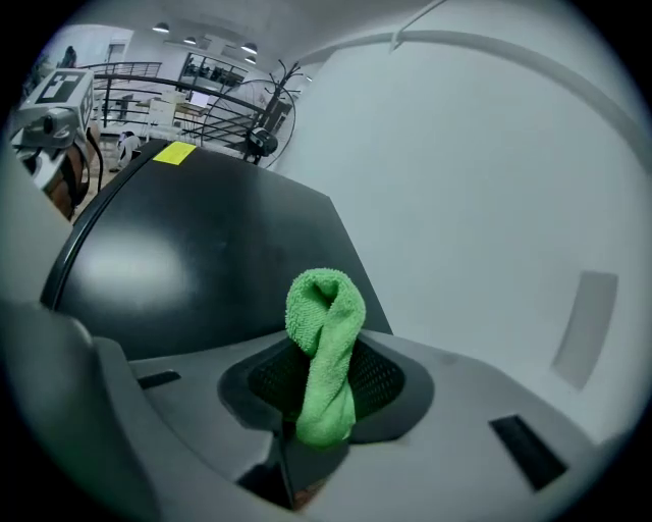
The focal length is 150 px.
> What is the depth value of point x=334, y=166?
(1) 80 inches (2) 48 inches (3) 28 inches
3
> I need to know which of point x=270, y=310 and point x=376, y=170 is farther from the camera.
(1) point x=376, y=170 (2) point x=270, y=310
1
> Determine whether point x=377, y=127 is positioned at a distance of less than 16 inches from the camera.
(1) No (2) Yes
1
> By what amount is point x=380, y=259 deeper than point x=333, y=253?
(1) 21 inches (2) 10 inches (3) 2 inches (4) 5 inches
2
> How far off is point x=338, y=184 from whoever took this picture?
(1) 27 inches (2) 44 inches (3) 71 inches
1
